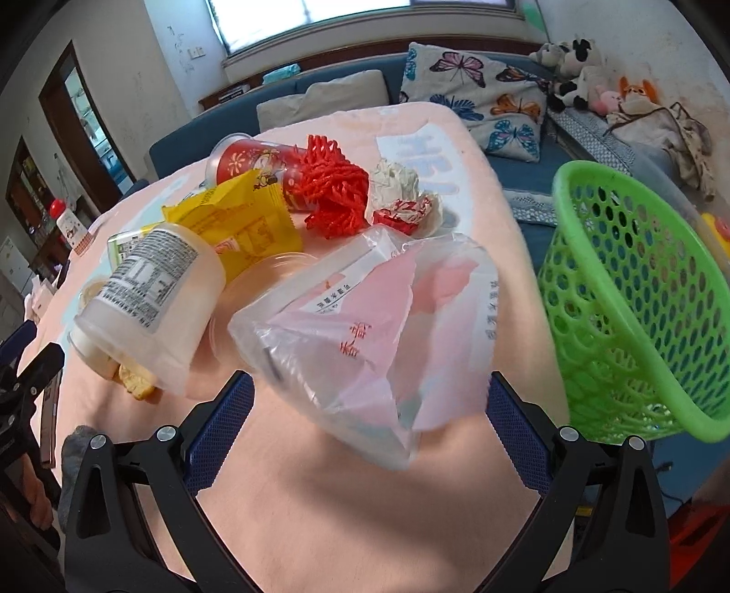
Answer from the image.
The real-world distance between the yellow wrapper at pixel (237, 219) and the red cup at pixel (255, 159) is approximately 86 millimeters.
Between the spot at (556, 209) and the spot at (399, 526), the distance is 196 millimeters.
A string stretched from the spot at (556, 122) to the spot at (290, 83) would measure 1157 millimeters.
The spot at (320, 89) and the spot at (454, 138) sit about 920 millimeters from each other.
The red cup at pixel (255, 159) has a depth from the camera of 224 millimeters.
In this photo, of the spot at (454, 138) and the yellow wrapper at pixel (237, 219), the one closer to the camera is the yellow wrapper at pixel (237, 219).
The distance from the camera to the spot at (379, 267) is 142 millimeters.
